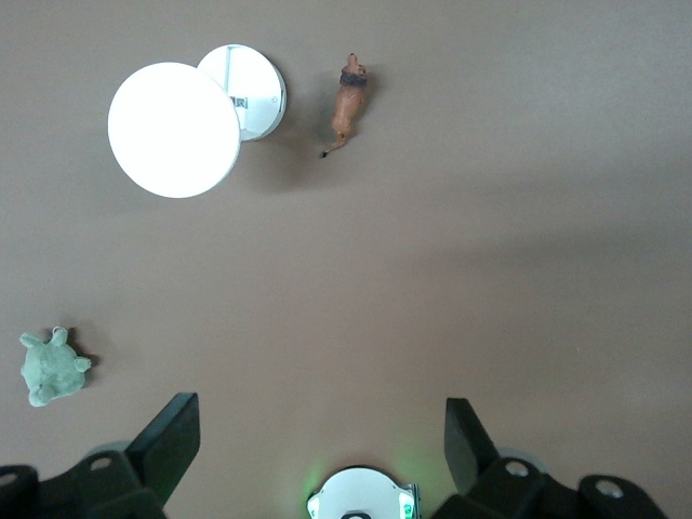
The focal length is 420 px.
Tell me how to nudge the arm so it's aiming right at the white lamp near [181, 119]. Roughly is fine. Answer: Left 140 millimetres / up 172 millimetres
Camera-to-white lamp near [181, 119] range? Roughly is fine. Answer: 370 millimetres
